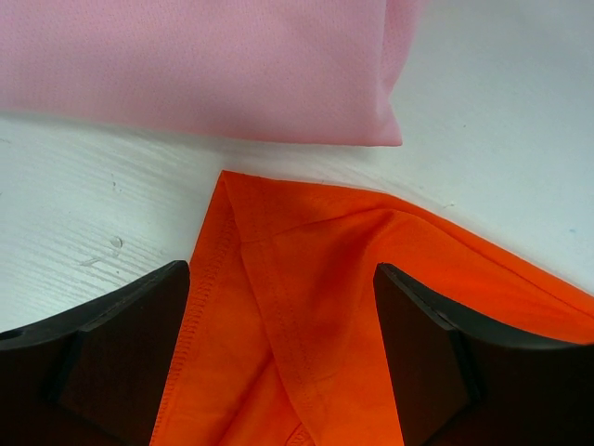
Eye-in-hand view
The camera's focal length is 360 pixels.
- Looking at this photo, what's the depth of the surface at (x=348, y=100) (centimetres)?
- 11.9 centimetres
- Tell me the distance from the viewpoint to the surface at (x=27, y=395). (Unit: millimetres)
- 61 millimetres
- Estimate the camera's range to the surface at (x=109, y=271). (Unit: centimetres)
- 17.4 centimetres
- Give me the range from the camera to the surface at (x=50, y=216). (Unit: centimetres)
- 16.3 centimetres
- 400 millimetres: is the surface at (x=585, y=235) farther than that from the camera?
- nope
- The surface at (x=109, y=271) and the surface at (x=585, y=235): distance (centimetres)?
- 27.3 centimetres
